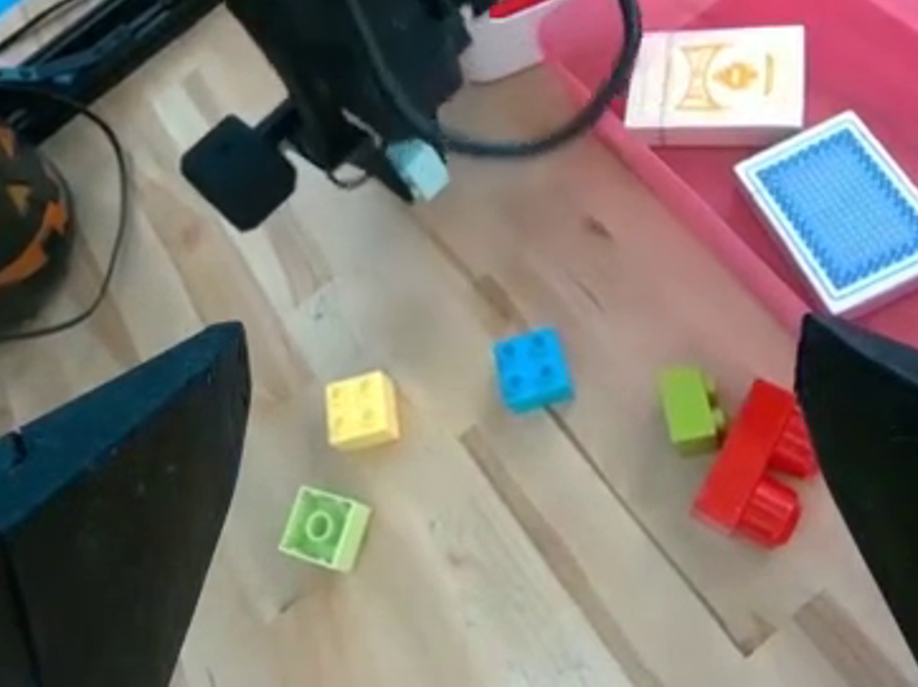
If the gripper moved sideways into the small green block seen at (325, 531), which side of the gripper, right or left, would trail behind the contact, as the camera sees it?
right

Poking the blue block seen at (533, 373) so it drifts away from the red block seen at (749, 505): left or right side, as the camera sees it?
right

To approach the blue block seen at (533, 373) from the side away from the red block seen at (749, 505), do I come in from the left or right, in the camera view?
left

